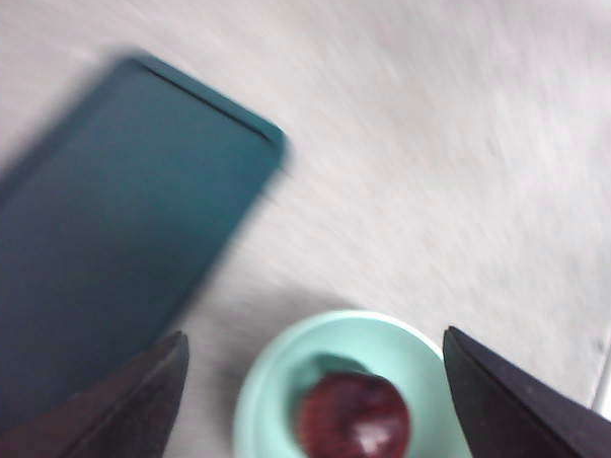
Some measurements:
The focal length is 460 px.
(1) Depth of the plum at (353, 425) from the viewer? Report lengths in meters.
Solution: 0.230 m
(2) Tell me the distance from the viewpoint to the point at (433, 55). Report lengths in meters.
Solution: 0.409 m
(3) I want to know how far the point at (163, 410) is from the camera. Report lengths in meters.
Solution: 0.107 m
(4) Is it the case that the point at (63, 286) is closer to the camera than the point at (554, 91)? Yes or no?
Solution: yes
(5) What's the distance to the point at (544, 430) from the camera position? Report lengths in meters.
Solution: 0.075 m
(6) At what distance from the camera does the point at (327, 209) appear? Report lengths in meters.
Solution: 0.343 m
(7) Camera distance of the point at (584, 376)? Report lengths in meters.
Solution: 0.304 m
